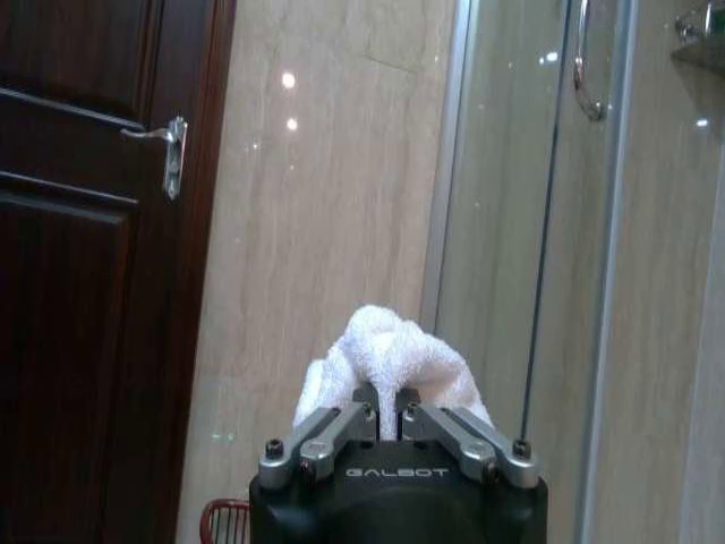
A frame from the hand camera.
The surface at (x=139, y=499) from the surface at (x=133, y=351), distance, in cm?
About 27.0cm

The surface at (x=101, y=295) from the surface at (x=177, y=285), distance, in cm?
About 23.4cm

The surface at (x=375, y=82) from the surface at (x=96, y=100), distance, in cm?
About 66.2cm

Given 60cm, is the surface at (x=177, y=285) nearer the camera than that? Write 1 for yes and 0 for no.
0

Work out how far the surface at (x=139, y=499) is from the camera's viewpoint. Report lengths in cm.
About 87.4cm

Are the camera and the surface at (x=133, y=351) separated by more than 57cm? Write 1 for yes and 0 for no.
1

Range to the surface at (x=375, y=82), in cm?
About 88.7cm

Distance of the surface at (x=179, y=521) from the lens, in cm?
About 79.1cm

